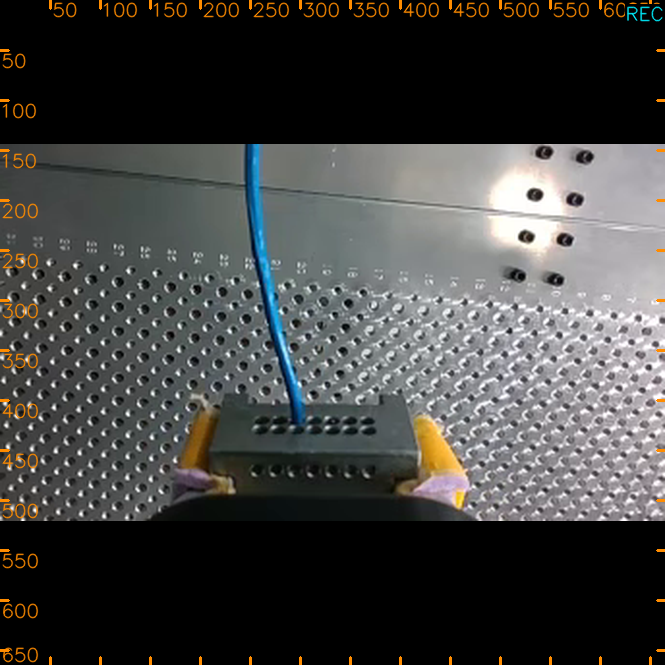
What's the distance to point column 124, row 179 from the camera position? Around 42.4 cm
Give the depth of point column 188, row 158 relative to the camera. Around 42.2 cm
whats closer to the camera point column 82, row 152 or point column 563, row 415 Point column 82, row 152
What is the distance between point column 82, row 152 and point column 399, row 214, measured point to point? Around 23.5 cm
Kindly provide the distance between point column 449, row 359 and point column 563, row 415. Around 11.1 cm
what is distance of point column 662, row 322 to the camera Around 47.7 cm
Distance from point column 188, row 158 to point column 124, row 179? Around 5.0 cm
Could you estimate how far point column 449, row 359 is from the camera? Around 47.7 cm
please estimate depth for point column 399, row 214 Around 44.1 cm
